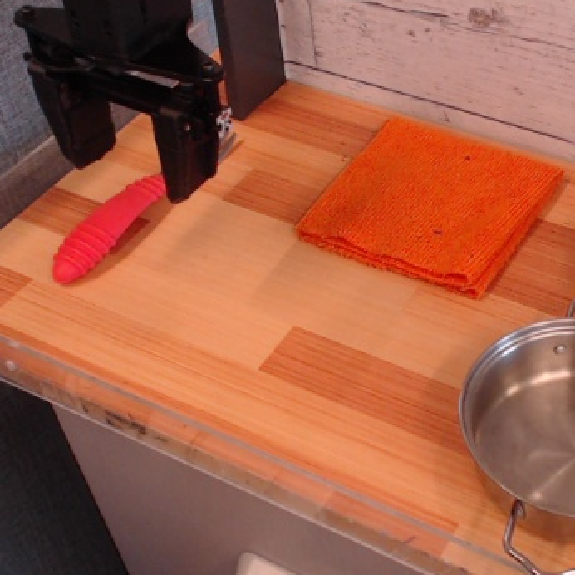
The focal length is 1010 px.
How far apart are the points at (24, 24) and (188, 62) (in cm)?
7.8
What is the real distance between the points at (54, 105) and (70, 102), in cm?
0.8
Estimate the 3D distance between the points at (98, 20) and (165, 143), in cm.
5.4
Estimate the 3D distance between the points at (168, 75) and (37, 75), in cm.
6.8
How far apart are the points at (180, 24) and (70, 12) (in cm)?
4.6
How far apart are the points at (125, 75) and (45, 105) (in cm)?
4.0
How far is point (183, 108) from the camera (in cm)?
41.0
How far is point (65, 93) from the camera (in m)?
0.44
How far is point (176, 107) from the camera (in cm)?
41.1
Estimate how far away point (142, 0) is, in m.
0.40
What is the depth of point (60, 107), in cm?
43.8
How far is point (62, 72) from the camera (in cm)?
43.2
